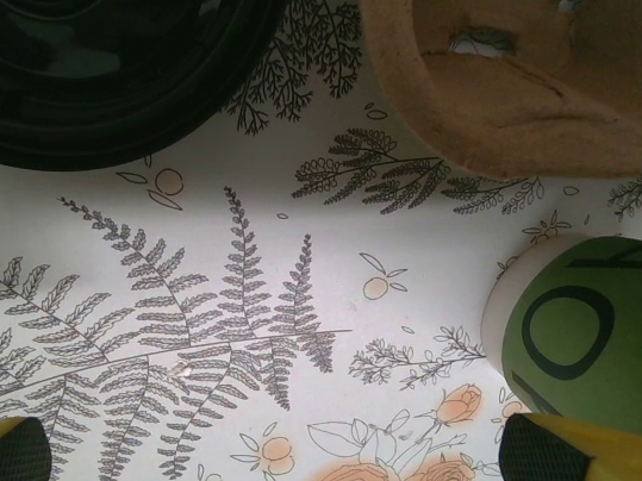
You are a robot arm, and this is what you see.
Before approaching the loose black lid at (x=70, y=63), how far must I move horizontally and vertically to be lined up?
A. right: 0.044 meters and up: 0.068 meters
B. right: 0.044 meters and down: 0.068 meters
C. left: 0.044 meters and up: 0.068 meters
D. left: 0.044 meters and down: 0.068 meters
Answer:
C.
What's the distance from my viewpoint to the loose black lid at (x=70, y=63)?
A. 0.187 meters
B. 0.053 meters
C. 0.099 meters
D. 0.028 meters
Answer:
C.
